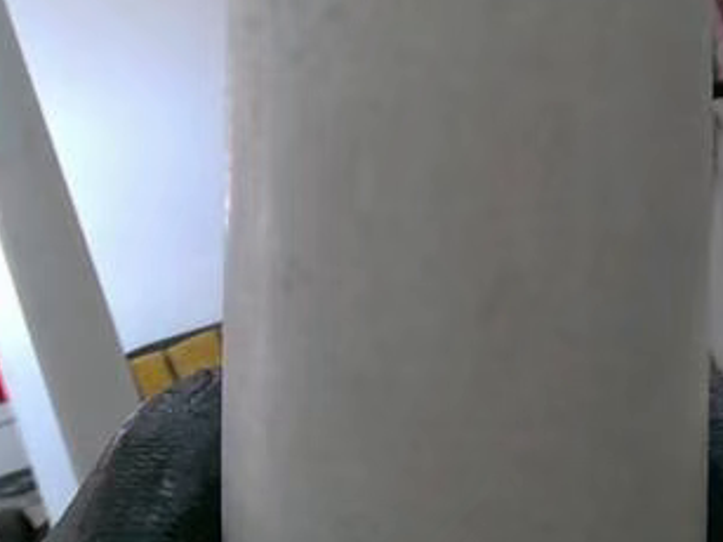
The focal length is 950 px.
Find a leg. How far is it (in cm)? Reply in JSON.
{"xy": [467, 300], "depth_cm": 5.5}
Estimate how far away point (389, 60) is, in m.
0.06
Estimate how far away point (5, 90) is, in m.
0.45
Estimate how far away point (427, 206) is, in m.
0.06
